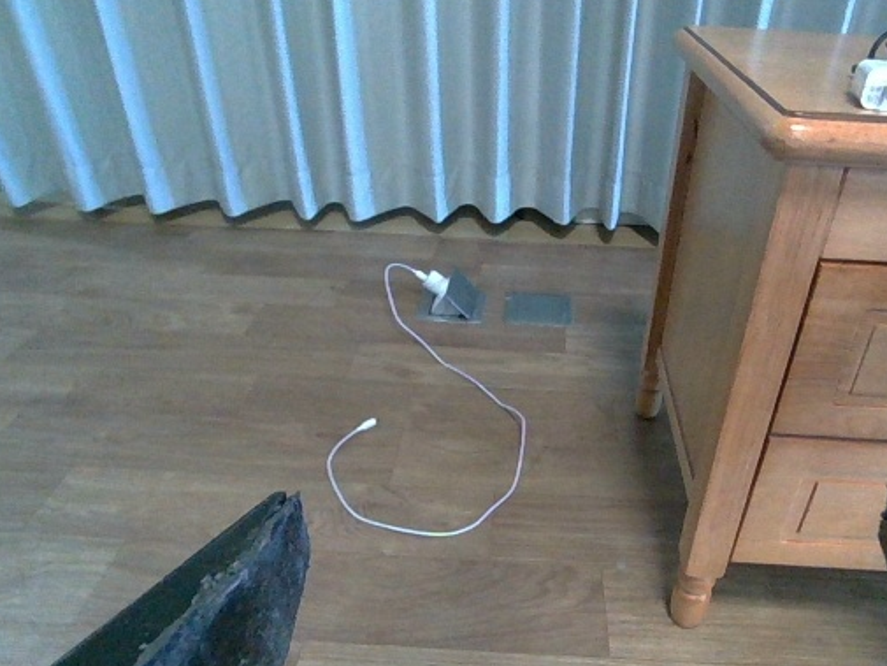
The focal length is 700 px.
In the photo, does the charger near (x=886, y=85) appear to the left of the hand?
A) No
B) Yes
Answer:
A
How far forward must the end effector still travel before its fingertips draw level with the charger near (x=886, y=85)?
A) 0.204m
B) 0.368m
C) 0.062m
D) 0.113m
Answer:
B
